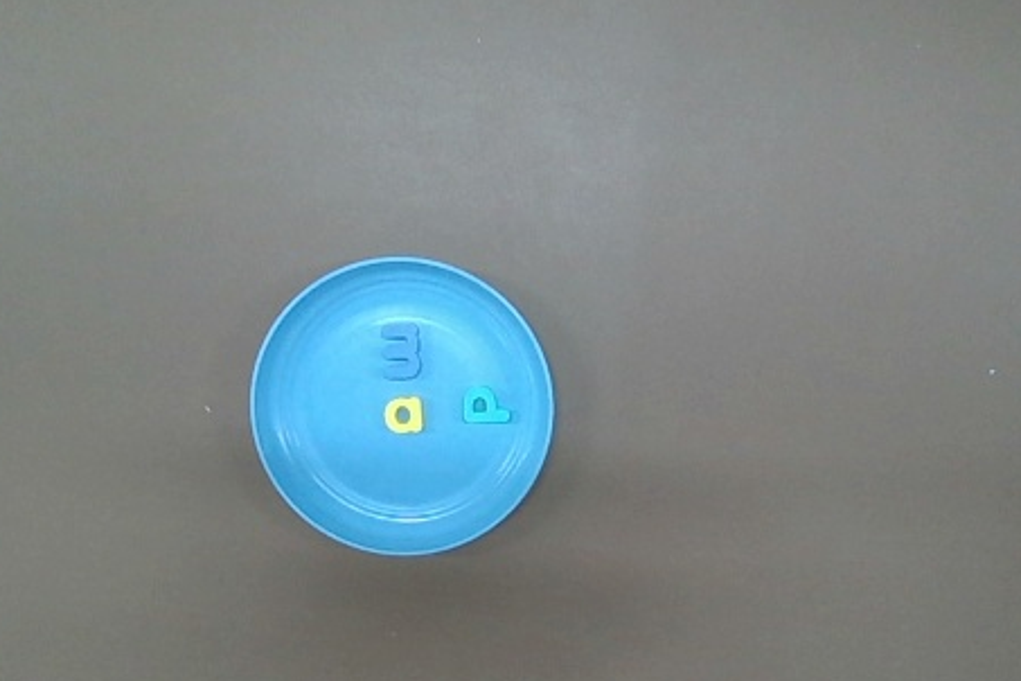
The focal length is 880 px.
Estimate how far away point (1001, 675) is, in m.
0.632
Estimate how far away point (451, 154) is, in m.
0.573
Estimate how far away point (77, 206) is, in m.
0.572
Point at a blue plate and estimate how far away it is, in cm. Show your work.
Pixel: (400, 382)
Endpoints: (251, 405), (553, 405)
Size in pixels = 553 - 251 = 302 px
True size ~ 19.8 cm
Distance from the camera = focal length * true size / size in pixels = 880 * 19.8 / 302 = 57.7 cm
